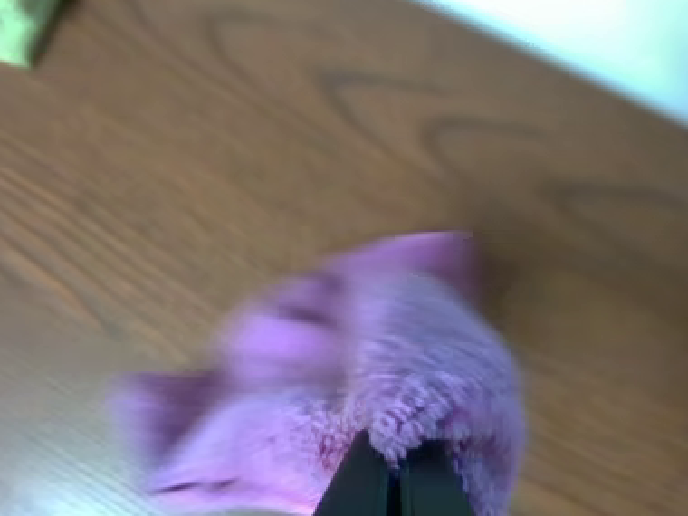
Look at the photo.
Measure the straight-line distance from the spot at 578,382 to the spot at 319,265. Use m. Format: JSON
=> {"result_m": 0.200}
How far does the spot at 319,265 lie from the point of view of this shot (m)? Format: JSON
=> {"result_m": 0.427}
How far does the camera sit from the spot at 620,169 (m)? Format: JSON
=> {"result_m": 0.439}
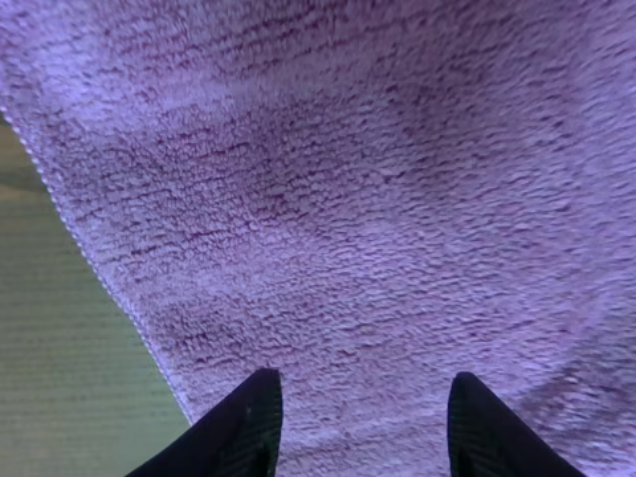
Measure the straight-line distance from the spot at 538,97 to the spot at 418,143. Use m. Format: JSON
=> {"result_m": 0.036}
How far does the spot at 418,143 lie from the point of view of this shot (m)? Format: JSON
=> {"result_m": 0.125}
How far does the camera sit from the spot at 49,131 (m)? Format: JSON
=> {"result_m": 0.131}
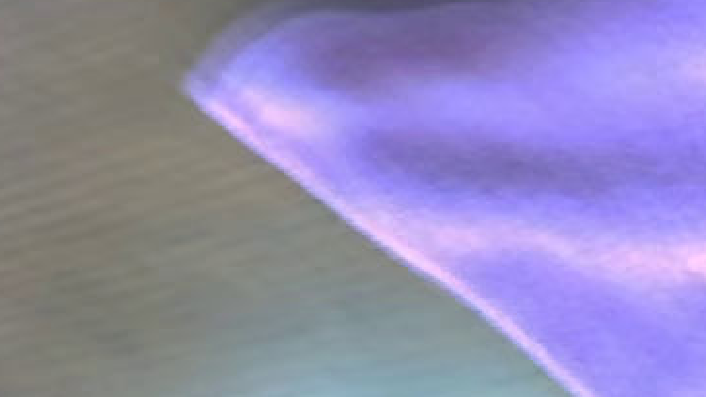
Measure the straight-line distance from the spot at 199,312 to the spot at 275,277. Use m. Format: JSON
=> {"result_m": 0.028}
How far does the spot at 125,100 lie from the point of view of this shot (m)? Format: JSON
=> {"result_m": 0.214}
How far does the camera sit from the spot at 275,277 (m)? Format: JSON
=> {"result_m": 0.207}
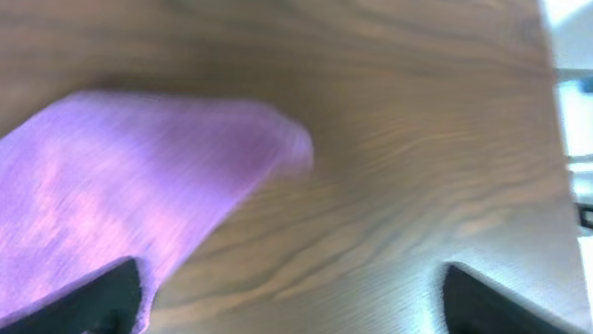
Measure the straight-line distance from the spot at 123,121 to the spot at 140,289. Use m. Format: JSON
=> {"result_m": 0.176}
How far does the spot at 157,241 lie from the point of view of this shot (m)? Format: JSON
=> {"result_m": 0.240}
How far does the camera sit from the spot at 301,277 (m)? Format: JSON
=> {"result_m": 0.295}
